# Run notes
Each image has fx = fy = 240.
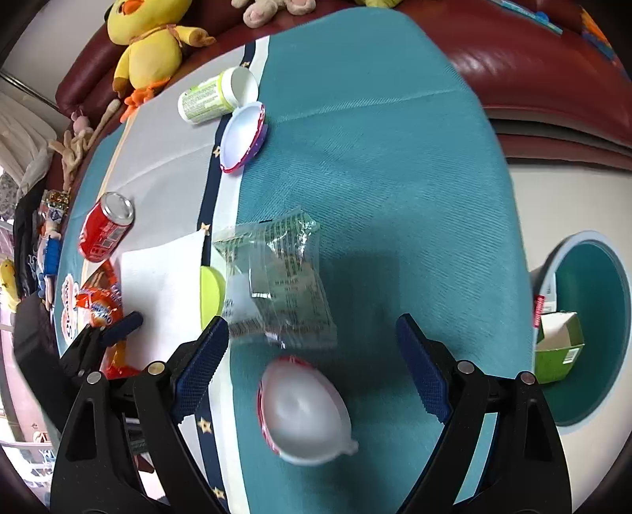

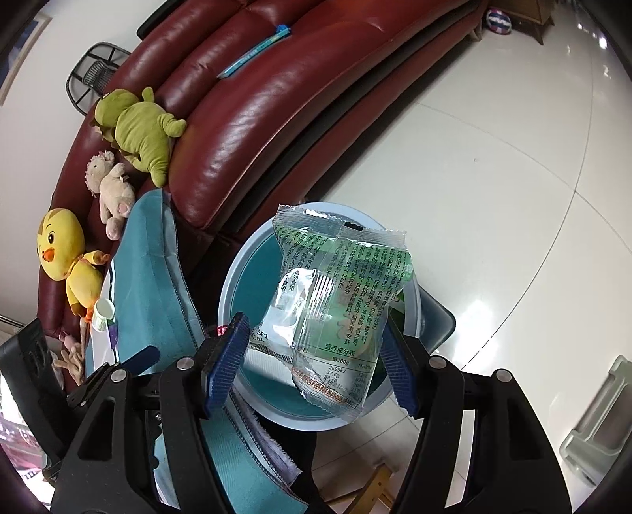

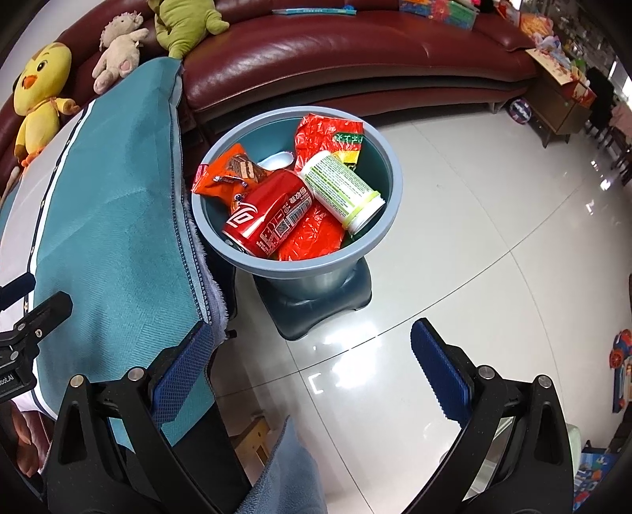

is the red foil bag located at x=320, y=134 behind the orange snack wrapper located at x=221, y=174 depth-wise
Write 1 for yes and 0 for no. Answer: 1
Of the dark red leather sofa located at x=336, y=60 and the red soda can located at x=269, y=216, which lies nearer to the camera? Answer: Should be the red soda can.
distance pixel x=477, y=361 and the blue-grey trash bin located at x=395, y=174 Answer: Looks like 24.6 inches.
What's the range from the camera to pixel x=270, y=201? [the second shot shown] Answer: Maybe 25.3 inches.
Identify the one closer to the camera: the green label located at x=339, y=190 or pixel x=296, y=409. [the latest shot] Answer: That would be the green label located at x=339, y=190.
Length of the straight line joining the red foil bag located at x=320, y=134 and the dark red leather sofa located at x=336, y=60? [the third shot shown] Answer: Approximately 16.0 inches.
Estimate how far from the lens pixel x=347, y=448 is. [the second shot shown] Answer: The camera is 20.7 inches from pixel x=347, y=448.
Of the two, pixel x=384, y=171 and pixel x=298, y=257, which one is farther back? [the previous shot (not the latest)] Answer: My answer is pixel x=384, y=171.
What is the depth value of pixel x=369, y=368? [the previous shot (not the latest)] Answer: Its depth is about 3.9 inches.
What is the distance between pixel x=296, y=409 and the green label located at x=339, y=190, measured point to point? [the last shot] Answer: Around 21.6 inches, point to point.
